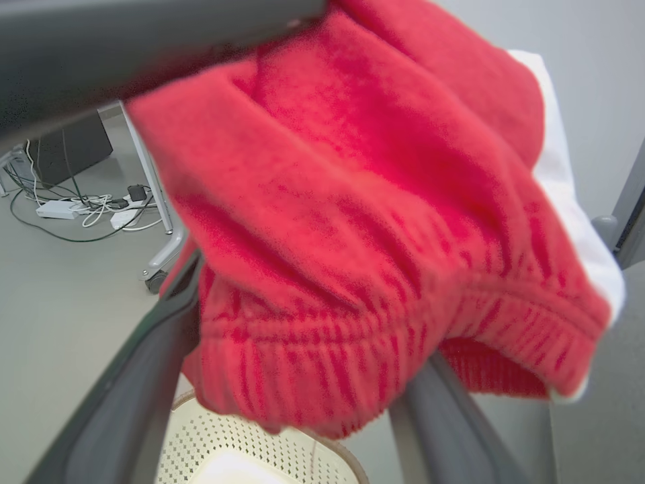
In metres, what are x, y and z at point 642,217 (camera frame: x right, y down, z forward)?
(0.538, -0.041, 0.586)

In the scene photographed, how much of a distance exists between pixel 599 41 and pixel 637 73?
72mm

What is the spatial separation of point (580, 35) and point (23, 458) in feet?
3.661

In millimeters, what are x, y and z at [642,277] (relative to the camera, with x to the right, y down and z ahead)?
(340, 38, 370)

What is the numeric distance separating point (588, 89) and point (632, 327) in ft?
1.176

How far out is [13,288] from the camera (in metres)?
0.883

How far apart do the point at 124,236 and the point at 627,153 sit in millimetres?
1302

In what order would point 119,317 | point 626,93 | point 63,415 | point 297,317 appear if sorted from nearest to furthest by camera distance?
point 297,317, point 626,93, point 63,415, point 119,317

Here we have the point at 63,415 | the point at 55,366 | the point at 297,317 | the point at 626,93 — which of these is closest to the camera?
the point at 297,317

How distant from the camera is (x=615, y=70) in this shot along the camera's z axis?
0.479m

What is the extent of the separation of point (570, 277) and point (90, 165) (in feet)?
7.462

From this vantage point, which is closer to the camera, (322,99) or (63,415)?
(322,99)

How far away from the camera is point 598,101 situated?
0.505 metres

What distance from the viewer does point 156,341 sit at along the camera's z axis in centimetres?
6.4

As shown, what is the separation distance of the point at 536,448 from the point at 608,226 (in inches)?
15.27

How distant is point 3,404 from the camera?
586mm

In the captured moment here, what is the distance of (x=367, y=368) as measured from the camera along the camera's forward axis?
0.062m

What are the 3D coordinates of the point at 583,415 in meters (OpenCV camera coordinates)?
(0.272, 0.181, 0.360)

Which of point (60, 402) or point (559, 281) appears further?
point (60, 402)

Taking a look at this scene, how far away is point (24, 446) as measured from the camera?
1.709 ft

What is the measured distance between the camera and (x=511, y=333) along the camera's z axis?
0.073 meters

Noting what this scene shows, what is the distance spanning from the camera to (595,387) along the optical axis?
352mm

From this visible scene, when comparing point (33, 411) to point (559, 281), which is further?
point (33, 411)
